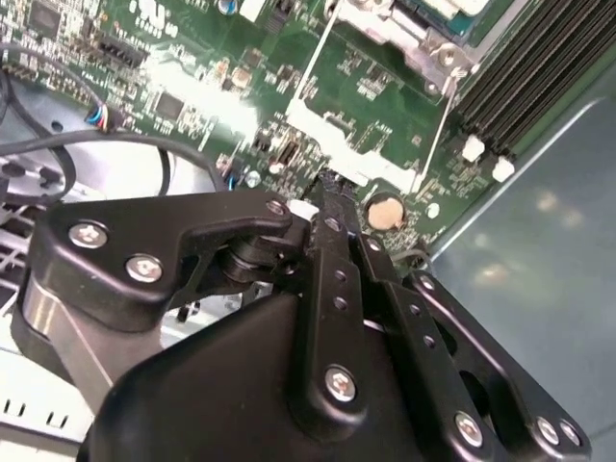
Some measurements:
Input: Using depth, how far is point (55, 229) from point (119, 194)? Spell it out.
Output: seventeen centimetres
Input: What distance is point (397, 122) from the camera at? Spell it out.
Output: nineteen centimetres
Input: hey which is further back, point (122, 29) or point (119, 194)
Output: point (119, 194)
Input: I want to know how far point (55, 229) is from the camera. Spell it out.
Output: seven centimetres
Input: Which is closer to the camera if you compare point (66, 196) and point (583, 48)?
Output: point (583, 48)
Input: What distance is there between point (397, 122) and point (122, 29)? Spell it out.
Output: thirteen centimetres
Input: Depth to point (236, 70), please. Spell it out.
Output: seventeen centimetres
